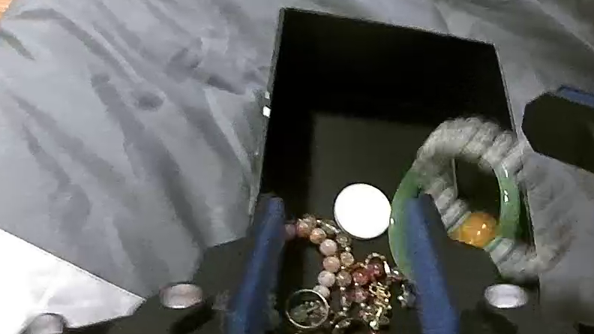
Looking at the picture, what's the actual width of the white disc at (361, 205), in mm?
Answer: Approx. 30 millimetres.
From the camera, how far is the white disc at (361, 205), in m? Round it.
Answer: Approx. 0.24 metres.
